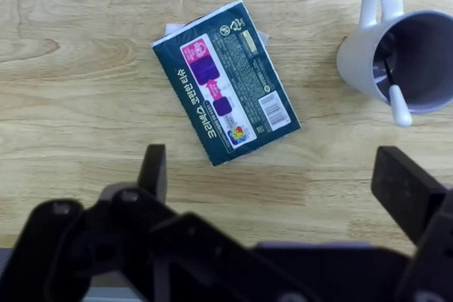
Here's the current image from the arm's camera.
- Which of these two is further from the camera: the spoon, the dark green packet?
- The dark green packet, by depth.
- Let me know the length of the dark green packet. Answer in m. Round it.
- Probably 0.16 m.
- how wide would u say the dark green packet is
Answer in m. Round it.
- 0.11 m
